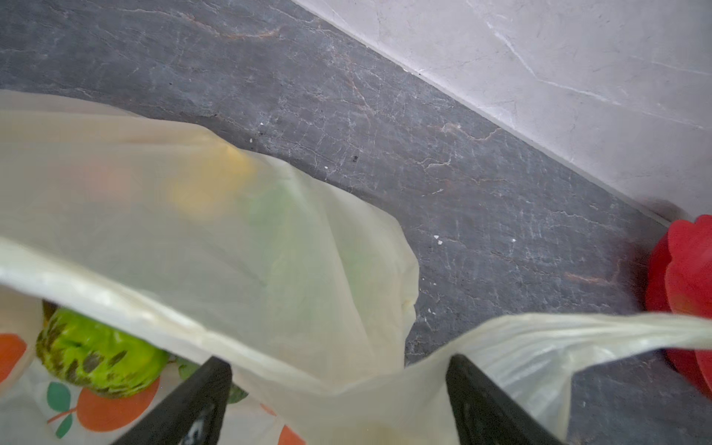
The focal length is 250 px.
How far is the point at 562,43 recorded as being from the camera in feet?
0.989

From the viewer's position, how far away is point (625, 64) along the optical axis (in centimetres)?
29.5

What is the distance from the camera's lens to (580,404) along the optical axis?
0.271 metres

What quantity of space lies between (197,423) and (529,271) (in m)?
0.363

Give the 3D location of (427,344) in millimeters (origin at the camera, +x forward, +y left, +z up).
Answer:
(253, -87, -116)

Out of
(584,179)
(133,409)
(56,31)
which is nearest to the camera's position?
(133,409)

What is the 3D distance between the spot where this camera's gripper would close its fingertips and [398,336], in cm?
15.8

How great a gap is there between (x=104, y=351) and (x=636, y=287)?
22.49 inches

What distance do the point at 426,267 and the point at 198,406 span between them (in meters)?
0.247

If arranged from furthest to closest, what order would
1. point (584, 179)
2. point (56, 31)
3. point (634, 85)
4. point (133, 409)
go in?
point (584, 179)
point (634, 85)
point (56, 31)
point (133, 409)

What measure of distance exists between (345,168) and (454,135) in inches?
6.85

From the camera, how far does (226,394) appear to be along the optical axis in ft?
0.295

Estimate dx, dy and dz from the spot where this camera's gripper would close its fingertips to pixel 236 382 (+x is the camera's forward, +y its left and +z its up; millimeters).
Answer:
(83, 73, -57)

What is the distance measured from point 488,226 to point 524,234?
0.177 ft

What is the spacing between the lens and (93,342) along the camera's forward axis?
0.435 ft

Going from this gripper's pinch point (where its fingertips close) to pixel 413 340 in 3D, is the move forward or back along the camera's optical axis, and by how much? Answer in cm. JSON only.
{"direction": "forward", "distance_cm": 15.6}

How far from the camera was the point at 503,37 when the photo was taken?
318mm

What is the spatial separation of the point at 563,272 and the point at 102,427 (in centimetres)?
47.1

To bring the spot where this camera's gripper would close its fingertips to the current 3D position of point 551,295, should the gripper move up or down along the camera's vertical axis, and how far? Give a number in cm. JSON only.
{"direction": "down", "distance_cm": 3.4}

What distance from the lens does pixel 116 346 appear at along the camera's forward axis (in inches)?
5.41

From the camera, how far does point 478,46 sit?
33.6cm

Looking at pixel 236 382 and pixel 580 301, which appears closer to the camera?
pixel 236 382

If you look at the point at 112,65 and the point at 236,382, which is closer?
the point at 236,382

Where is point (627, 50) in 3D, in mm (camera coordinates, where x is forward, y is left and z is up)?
(285, -327, 183)

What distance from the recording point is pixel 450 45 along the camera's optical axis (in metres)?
0.348

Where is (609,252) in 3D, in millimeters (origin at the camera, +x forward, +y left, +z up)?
(350, -378, -40)

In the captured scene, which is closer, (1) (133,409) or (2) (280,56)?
(1) (133,409)
